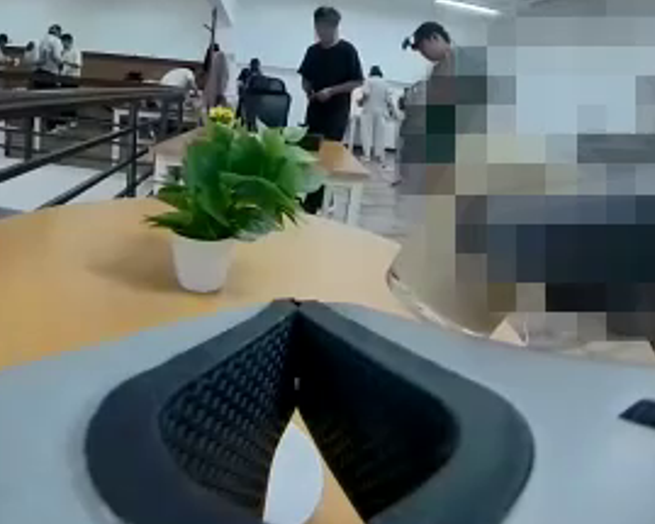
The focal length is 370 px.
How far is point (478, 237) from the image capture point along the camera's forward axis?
0.373ft

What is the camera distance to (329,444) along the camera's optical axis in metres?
0.113

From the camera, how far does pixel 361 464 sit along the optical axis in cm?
10.0

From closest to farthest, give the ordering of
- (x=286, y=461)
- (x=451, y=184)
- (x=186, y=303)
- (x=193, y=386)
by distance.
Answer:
(x=193, y=386) → (x=451, y=184) → (x=286, y=461) → (x=186, y=303)

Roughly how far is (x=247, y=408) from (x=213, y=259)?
490 mm

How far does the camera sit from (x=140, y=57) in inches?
182.31

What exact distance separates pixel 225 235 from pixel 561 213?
0.507m

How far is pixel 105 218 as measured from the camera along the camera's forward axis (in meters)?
0.745

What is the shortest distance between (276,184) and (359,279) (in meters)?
0.289

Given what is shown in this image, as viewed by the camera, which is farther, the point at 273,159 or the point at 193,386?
the point at 273,159

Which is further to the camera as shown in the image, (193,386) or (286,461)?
(286,461)

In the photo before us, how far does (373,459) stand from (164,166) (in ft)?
5.435

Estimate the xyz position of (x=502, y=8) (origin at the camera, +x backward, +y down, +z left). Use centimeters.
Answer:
(-477.8, -390.3, -305.3)

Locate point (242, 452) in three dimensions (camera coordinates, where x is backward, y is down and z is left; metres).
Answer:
(-0.100, 0.052, 0.021)

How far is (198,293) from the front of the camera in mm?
582

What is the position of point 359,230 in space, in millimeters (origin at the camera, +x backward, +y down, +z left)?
(-955, -78, -81)

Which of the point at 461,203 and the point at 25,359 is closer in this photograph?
the point at 461,203

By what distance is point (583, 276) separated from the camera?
98 mm

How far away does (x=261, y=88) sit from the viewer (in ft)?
9.743

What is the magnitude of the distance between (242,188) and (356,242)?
43.4 centimetres

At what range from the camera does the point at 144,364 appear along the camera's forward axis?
0.083 meters

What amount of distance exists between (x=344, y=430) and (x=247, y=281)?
55.6 cm

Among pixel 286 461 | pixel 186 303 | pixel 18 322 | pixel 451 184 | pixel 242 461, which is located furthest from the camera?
pixel 186 303
